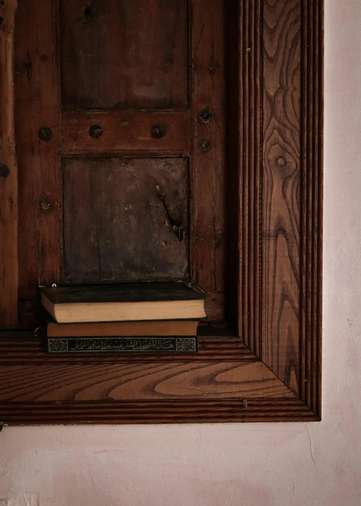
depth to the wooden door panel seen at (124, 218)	1.34 m
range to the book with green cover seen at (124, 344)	1.26 m
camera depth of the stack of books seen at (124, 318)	1.22 m
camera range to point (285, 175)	1.28 m
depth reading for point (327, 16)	1.28 m
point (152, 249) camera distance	1.34 m
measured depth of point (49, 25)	1.31 m
